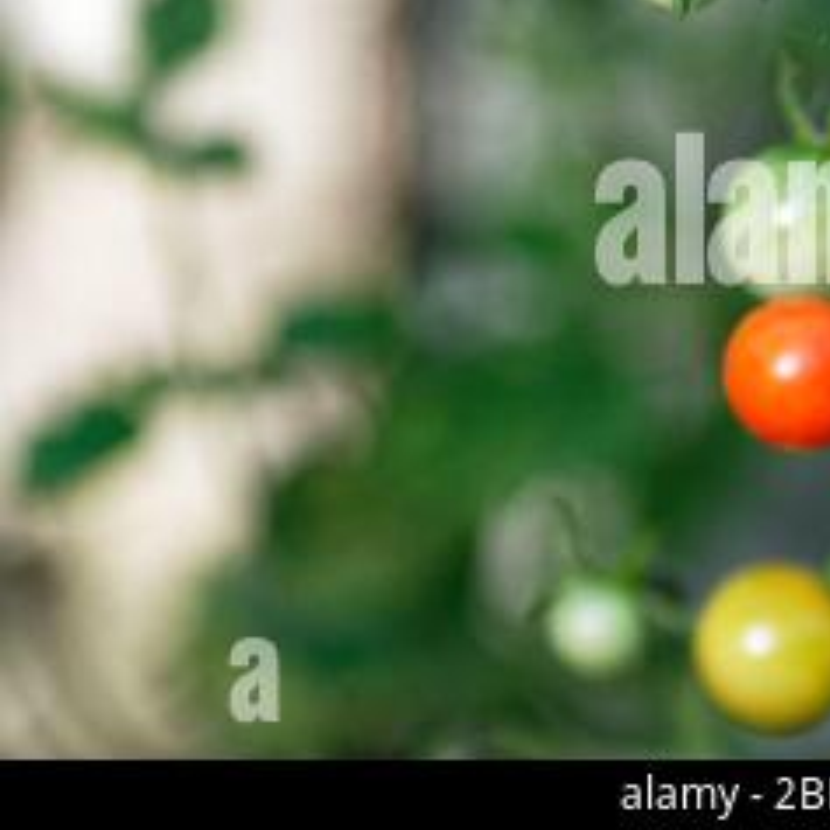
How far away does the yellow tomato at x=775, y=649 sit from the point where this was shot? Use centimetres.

59.4 centimetres

